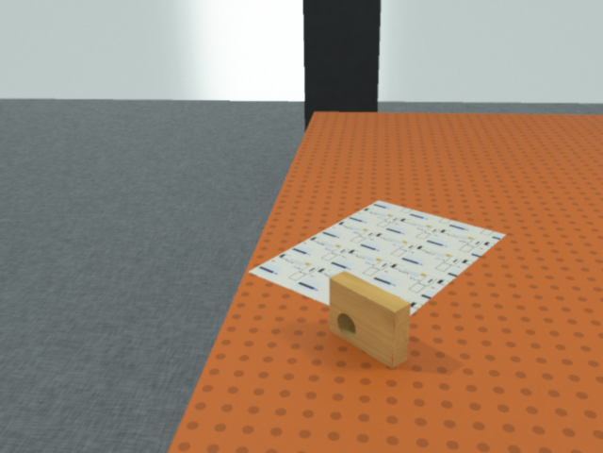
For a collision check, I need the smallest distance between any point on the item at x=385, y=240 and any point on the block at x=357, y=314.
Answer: 1.7 centimeters
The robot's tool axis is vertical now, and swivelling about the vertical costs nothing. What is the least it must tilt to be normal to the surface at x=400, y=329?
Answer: 90 deg
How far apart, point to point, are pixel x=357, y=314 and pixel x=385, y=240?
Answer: 25.5 centimeters
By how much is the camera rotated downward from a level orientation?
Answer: 24 deg
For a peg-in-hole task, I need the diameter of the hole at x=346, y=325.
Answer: 2.6 centimeters
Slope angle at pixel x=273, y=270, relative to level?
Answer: 0 deg
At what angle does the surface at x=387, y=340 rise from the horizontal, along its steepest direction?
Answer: 90 deg
